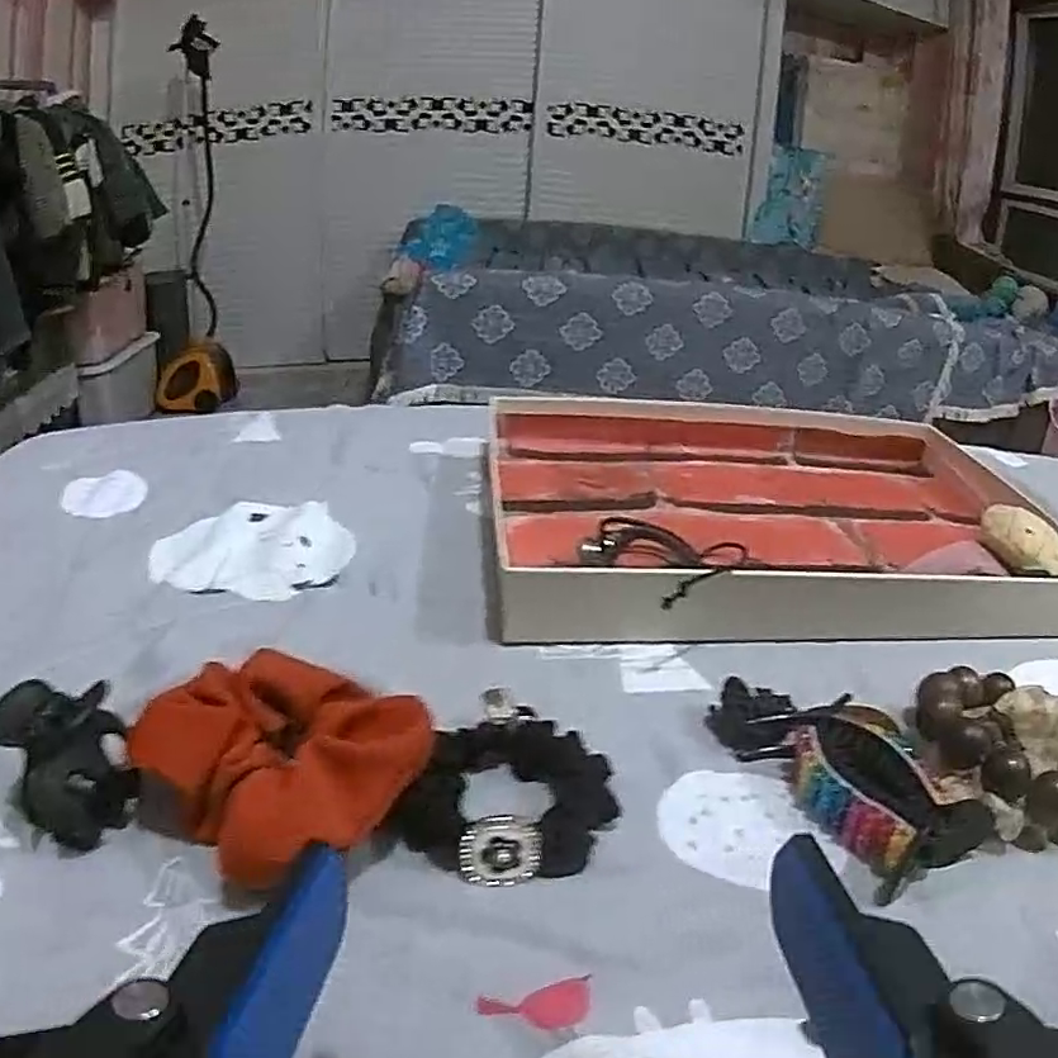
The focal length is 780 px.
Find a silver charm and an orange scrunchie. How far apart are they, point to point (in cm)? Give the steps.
Silver charm: at (499, 850), depth: about 21.6 cm
Orange scrunchie: at (316, 782), depth: about 20.0 cm
Difference in the image plane: about 5.3 cm
Depth difference = 21.6 - 20.0 = 1.6 cm
Distance = sqrt(difference in the image plane^2 + depth difference^2) = sqrt(5.3^2 + 1.6^2) = 5.5 cm
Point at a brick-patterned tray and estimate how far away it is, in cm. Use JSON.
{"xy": [838, 507], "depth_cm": 45.7}
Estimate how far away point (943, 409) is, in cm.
168.4
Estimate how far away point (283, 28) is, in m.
2.44
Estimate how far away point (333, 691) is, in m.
0.24
